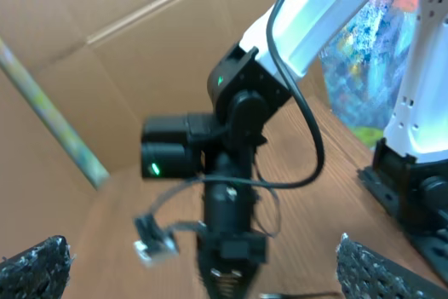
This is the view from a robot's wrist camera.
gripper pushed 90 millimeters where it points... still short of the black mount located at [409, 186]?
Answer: yes
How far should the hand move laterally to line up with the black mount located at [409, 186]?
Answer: Best guess: 0.246 meters right.
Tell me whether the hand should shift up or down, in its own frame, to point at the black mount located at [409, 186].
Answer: It's down.
